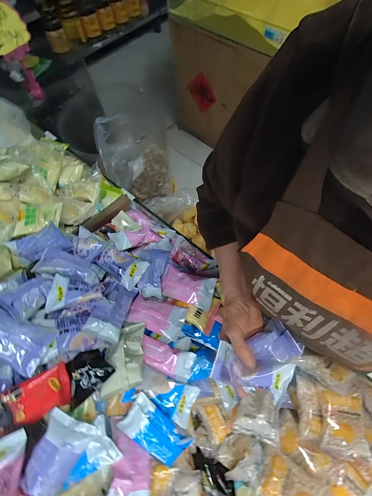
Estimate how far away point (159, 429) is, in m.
0.355
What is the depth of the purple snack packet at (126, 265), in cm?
48.0
